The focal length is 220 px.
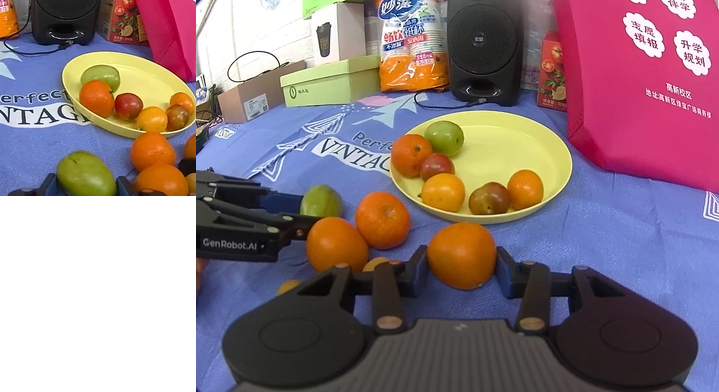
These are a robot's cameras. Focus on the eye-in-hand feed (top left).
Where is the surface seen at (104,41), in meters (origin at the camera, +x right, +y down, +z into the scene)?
(0.013, -0.117, 0.443)

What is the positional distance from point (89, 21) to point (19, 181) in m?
0.329

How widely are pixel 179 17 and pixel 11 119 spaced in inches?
12.03

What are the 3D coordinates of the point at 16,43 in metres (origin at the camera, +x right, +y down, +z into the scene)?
(-0.152, -0.108, 0.389)

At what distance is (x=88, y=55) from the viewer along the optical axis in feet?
1.096

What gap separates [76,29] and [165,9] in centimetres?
17.0

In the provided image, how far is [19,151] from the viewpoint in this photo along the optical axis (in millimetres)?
181

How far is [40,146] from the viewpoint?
0.192m

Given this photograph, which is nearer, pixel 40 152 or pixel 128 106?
pixel 40 152

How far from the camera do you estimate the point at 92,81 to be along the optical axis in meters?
0.238

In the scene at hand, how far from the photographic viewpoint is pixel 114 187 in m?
0.134

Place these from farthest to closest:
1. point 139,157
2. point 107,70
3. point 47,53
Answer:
1. point 47,53
2. point 107,70
3. point 139,157

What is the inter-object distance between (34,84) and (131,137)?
14.4cm

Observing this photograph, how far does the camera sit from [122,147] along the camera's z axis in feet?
0.694

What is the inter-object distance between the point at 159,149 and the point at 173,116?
85 mm

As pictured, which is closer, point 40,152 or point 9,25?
point 40,152

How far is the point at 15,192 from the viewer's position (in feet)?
0.301

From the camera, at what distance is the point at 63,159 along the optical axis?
0.479 ft

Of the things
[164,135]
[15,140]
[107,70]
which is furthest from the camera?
[107,70]

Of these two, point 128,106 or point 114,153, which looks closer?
point 114,153

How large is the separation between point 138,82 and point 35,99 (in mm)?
158

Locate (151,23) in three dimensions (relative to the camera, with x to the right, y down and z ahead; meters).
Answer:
(0.097, -0.136, 0.376)

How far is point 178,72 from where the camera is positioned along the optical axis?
14.21 inches
